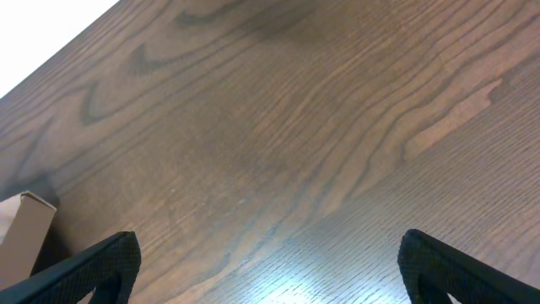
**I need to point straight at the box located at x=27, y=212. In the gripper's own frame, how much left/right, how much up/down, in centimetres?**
Go 26.8 centimeters to the left and 11.6 centimeters down.

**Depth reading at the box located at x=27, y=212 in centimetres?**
Close to 30.1 centimeters.

